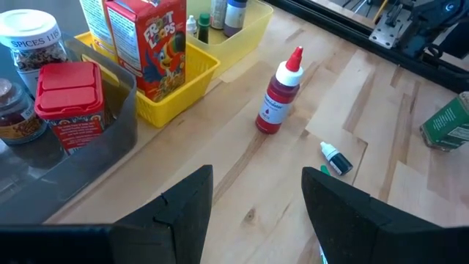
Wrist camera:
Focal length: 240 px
Of the two upright gridlines in a rule-of-thirds overlay, which one, left or right, is more distant from the green-lidded spice jar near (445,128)?
A: right
B: left
B
If x were measured leftward from the right edge, which of the green-lidded spice jar and the image centre would have the higher x, the object or the centre?
A: the object
B: the centre
B
Which way, leftward or rightward in the camera's view, must the small red-bodied bottle near (283,85) be slid to knock into the green cap near (204,18)?
A: leftward
B: rightward
A
In the camera image, the small red-bodied bottle near (283,85) is present on which side of the green cap near (204,18): right or left?
A: left
B: right
B
Which side of the photo is the yellow tray near (158,112) on, right or left?
A: right
B: left
B
If each object's y is its pixel distance from the top edge of the image, which is farther from zero, the green-lidded spice jar or the green cap near (204,18)?
A: the green cap
B: the green-lidded spice jar
B
